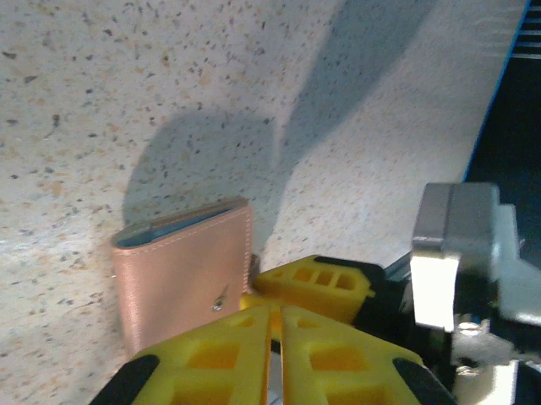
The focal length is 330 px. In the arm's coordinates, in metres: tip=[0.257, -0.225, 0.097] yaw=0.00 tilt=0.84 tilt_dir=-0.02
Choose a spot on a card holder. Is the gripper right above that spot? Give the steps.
Card holder: pixel (183, 263)
Going straight down, the gripper lands at: (129, 218)
Gap right in the picture ≈ 0.011 m
Gap up in the picture ≈ -0.021 m
Picture right, in the arm's axes = (cos(yaw), sin(yaw)) = (cos(0.00), sin(0.00)) = (1.000, 0.000)
Picture up, in the arm's axes = (-sin(yaw), cos(yaw)) = (0.000, 1.000)
Move = gap right * picture right + gap up * picture up = 0.011 * (1.000, 0.000) + (-0.021) * (0.000, 1.000) = (0.011, -0.021) m
Goal = tip + move = (0.257, -0.225) + (0.011, -0.021) = (0.268, -0.246) m
Length of the move = sqrt(0.011^2 + (-0.021)^2) = 0.024 m
Lined up (within 0.02 m)? 0.024 >= 0.02, so no
